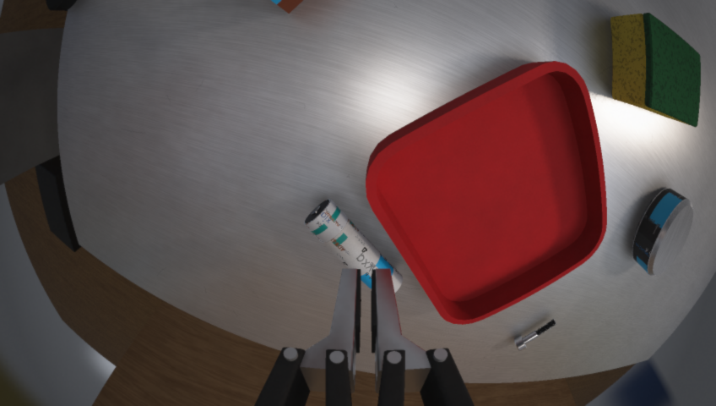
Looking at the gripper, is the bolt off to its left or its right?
right

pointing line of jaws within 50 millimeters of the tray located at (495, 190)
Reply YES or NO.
NO.

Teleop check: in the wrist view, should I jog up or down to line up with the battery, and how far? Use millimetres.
3 up

